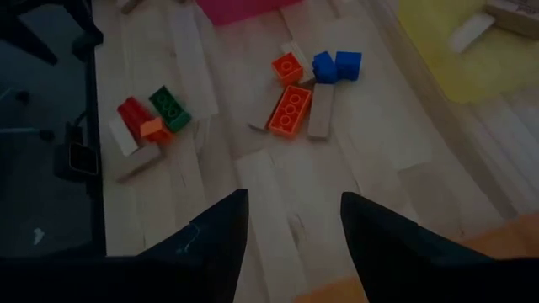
A tight bounding box around the green brick at <177, 117> must grow to also include the orange brick at <292, 108>. Which side edge has to be pushed outward, the left or right one? -> right
To bring the blue brick at <324, 67> toward the green brick at <177, 117>, should the gripper drag it rightward in the image? -> no
Trimming the image from the bottom edge upward, which of the blue brick at <324, 67> or the green brick at <177, 117> stays visible longer? -> the blue brick
